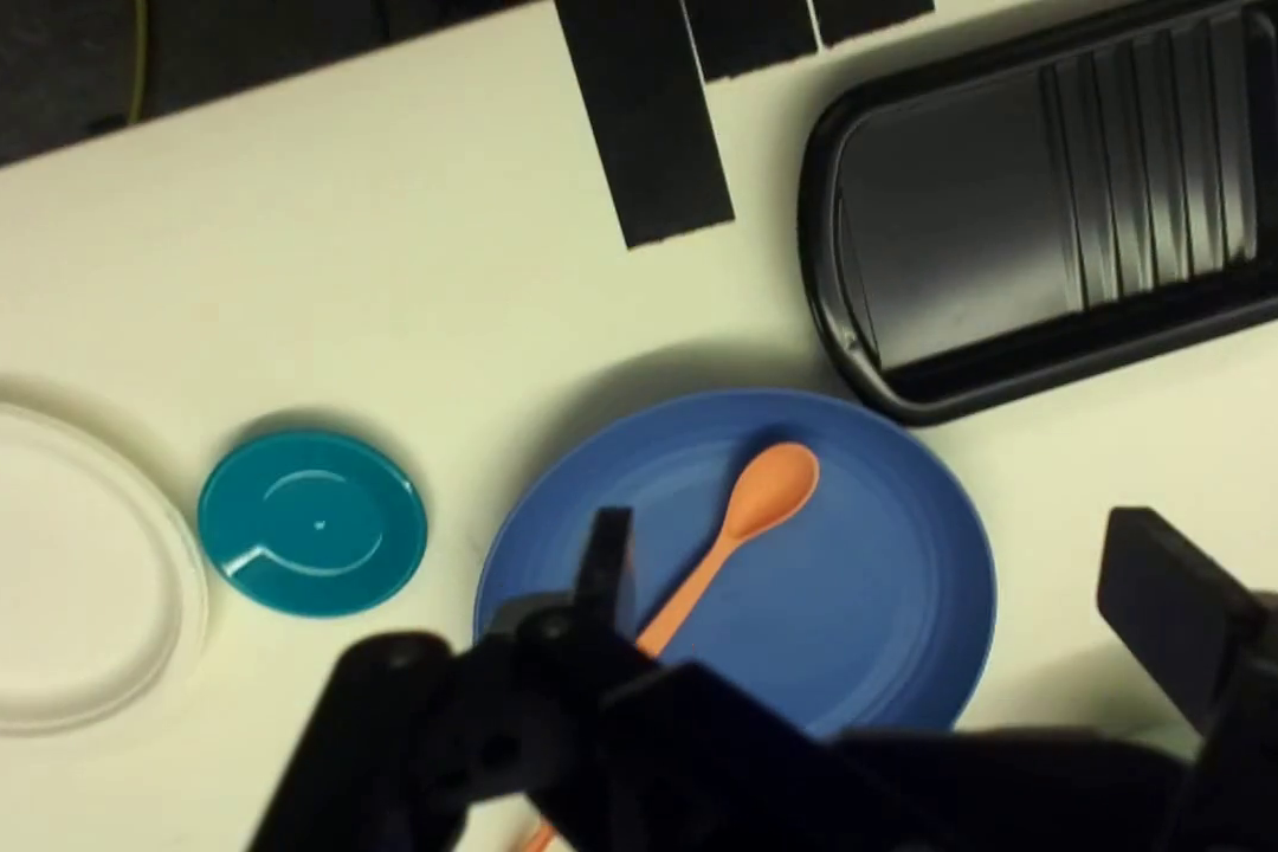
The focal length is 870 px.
Set the gripper width for the small teal lid: how wide is it? 0.10 meters
How far is the small teal lid from me, looking through this camera? 0.40 meters
Camera-to-white plate range? 0.40 meters
